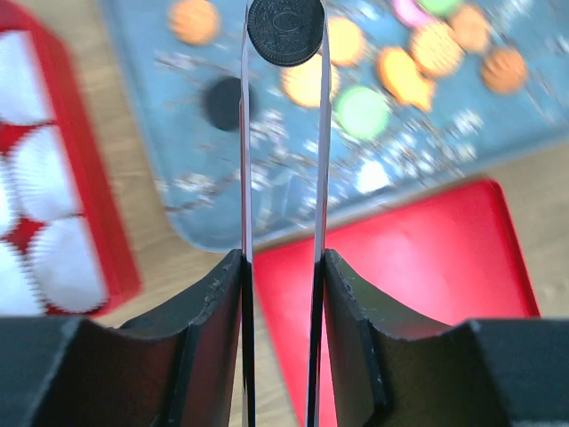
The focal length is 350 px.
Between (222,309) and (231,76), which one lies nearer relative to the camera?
(222,309)

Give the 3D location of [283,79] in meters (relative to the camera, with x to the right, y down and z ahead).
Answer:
(-0.004, -0.124, 0.316)

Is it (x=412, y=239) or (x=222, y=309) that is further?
(x=412, y=239)

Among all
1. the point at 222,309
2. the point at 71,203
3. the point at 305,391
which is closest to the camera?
the point at 222,309

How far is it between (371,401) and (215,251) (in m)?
0.246

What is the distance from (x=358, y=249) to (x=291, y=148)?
113 mm

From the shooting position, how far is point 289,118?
0.317m

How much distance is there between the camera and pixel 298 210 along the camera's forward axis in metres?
0.318

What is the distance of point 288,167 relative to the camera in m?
0.317

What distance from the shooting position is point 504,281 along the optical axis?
0.332 m

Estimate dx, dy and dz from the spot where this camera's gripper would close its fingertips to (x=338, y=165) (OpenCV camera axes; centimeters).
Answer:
(4.9, -6.5, 17.0)

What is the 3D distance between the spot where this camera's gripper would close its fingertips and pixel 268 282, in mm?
176

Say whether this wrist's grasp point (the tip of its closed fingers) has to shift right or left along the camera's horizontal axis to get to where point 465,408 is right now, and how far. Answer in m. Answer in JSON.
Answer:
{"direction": "right", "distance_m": 0.021}

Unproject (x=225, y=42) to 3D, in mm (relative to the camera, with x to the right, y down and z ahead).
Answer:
(-57, -158, 314)

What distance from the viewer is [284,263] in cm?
32.0

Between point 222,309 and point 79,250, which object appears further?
point 79,250

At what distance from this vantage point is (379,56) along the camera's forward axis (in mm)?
320

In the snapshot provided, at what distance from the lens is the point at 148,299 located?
31.5cm

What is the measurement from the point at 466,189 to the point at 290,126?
0.177 m

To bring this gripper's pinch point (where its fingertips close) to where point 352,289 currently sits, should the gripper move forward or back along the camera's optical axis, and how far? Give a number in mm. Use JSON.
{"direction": "back", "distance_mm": 52}

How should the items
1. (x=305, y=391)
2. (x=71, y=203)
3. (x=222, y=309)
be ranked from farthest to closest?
(x=305, y=391), (x=71, y=203), (x=222, y=309)

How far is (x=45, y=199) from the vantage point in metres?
0.296

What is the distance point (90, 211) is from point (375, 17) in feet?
0.982

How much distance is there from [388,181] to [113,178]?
0.253 meters

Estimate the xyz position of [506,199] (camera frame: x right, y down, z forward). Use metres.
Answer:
(0.212, -0.016, 0.334)

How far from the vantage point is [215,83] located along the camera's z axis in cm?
30.9

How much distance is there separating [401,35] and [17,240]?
15.06 inches
